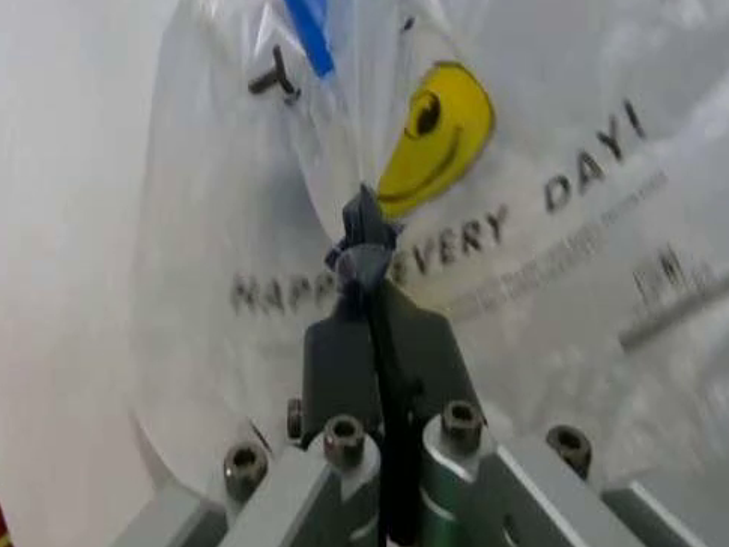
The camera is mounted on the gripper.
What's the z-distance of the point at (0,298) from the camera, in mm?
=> The point at (0,298) sits about 707 mm away.
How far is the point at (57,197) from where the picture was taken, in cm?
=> Depth: 62.9 cm.
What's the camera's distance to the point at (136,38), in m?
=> Close to 0.543 m.
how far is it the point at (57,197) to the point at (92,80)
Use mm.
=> Around 143 mm.
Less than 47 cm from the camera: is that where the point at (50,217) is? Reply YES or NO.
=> NO.
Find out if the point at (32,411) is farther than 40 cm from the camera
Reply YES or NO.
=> YES.
